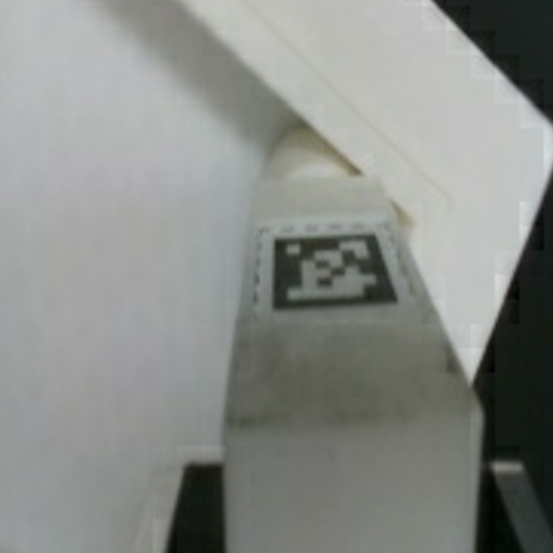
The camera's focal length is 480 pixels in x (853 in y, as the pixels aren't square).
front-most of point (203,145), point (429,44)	point (429,44)
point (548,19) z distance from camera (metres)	0.139
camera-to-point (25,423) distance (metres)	0.167
